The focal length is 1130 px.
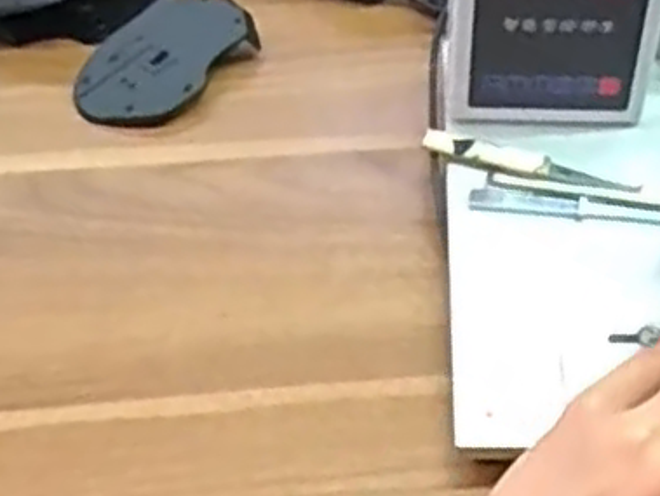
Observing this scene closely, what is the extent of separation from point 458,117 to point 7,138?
257 mm

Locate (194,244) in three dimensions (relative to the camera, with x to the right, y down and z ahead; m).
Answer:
(-0.070, -0.002, 0.603)

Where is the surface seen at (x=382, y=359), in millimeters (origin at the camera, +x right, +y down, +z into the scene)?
(26, 53, 548)

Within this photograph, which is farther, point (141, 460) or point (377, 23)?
point (377, 23)

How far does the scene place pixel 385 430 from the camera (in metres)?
0.518

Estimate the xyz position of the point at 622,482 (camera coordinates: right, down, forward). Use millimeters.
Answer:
(92, 74, 353)

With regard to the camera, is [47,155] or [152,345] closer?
[152,345]

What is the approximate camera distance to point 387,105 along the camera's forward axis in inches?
25.93

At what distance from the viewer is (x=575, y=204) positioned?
571mm

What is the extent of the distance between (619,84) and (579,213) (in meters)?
0.078

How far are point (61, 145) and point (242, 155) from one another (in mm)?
104

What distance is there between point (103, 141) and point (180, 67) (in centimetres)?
6.3

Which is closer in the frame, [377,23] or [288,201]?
[288,201]

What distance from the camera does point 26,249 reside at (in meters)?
0.607

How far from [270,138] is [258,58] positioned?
0.069 meters

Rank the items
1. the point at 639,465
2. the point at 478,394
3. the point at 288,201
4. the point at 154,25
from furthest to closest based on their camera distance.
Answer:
the point at 154,25, the point at 288,201, the point at 478,394, the point at 639,465

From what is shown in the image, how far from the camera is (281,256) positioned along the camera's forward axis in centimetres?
59.8

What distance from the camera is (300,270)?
1.943 feet

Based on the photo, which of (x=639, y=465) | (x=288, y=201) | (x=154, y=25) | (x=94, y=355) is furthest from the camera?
(x=154, y=25)

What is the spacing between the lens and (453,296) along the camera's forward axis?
0.543 meters

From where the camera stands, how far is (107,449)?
0.528 metres

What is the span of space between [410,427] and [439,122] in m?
0.186

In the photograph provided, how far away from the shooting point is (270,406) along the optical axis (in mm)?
536
